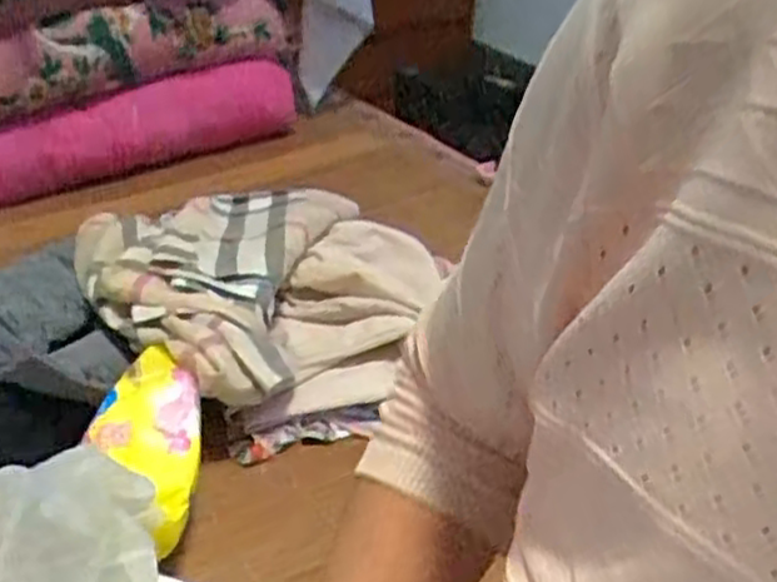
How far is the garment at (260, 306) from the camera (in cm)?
91.9
